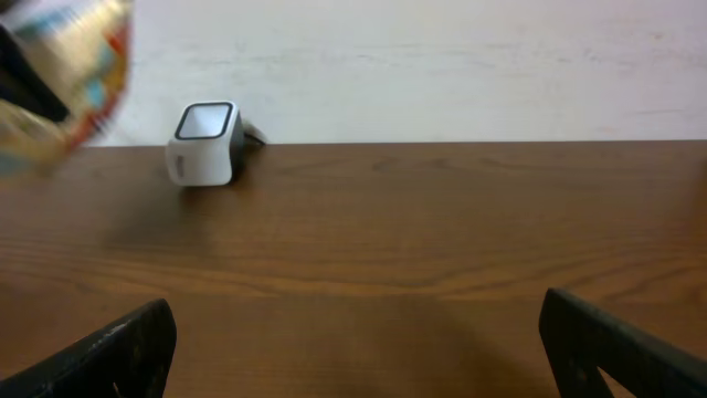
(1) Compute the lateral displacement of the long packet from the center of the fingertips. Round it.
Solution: Something like 9 inches to the left.
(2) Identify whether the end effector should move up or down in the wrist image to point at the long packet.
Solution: Up, as the camera sees it.
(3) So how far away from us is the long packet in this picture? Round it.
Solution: 10 inches.
